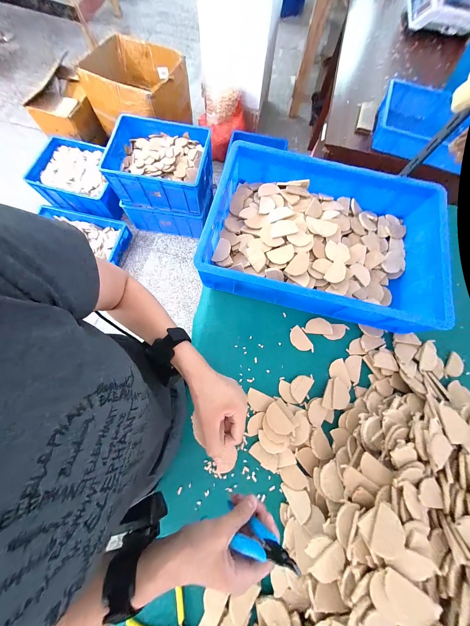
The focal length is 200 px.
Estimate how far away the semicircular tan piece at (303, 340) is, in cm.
54.8
